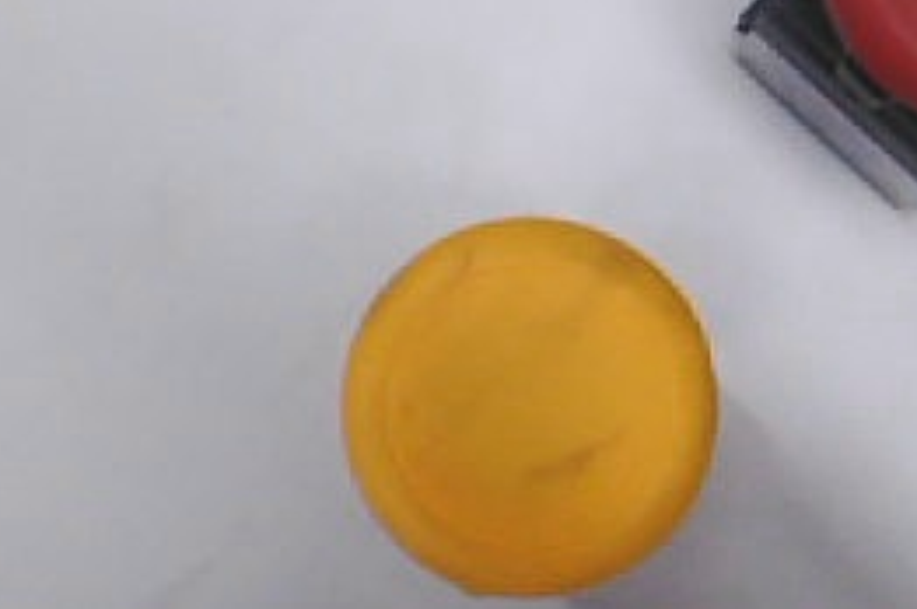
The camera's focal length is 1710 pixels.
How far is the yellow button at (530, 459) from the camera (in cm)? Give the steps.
True span ~ 3.8 cm
Opposite edges: (530, 218), (530, 593)
Apparent span = 593 - 218 = 375 px
Distance = focal length * true span / apparent span = 1710 * 3.8 / 375 = 17.3 cm
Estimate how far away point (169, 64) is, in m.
0.249
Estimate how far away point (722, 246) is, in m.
0.247
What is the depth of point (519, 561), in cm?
17.1
